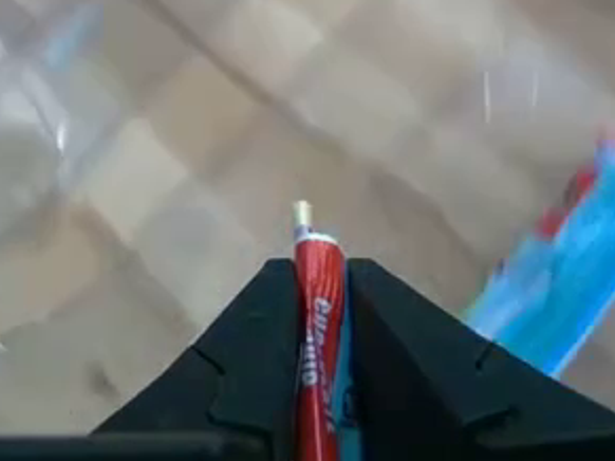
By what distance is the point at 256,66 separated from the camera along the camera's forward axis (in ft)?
1.04

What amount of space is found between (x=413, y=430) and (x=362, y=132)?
231mm

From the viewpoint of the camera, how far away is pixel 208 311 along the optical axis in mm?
297

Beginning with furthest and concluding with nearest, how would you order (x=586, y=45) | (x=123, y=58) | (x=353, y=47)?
(x=123, y=58) → (x=353, y=47) → (x=586, y=45)

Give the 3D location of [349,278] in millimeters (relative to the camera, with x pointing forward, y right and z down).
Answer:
(99, 6, 7)

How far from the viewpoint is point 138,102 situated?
32.9 centimetres

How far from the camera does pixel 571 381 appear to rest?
0.25m

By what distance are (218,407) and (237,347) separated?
13 millimetres

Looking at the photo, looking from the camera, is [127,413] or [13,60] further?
[13,60]

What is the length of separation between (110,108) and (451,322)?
11.14 inches

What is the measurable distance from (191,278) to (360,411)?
21.6 centimetres

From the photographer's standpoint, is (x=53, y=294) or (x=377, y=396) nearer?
(x=377, y=396)

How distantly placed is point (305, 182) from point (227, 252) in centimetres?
4.5

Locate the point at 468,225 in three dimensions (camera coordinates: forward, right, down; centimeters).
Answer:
(27.5, 6.3, -0.3)

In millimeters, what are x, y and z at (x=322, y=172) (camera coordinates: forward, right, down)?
(296, 6, -25)

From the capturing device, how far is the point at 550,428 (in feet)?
0.20

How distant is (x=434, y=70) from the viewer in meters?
0.29

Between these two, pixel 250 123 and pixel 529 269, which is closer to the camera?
pixel 529 269

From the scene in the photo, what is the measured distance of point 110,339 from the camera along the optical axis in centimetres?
30.6

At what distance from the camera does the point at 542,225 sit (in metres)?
0.25

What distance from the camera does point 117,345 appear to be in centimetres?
30.5

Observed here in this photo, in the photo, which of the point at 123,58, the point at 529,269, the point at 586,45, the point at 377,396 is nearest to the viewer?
the point at 377,396
